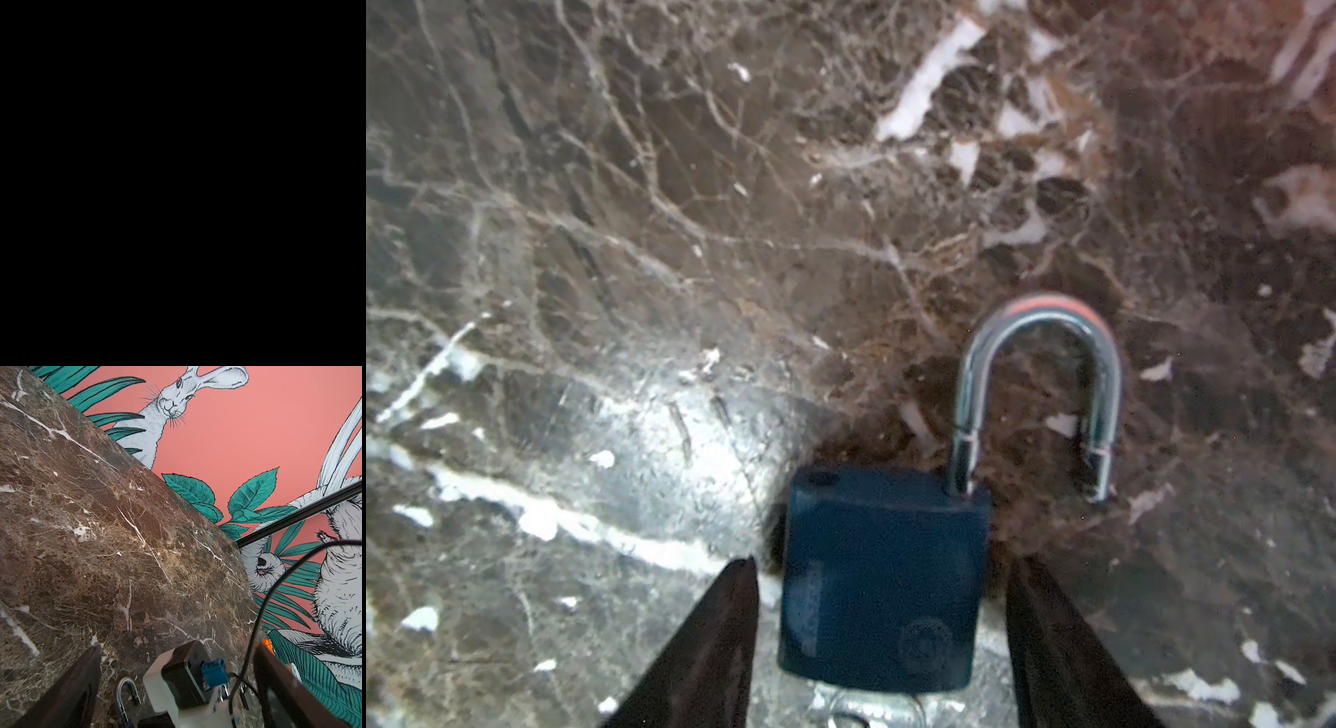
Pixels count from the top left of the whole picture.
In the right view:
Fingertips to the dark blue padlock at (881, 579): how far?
About 0.3 inches.
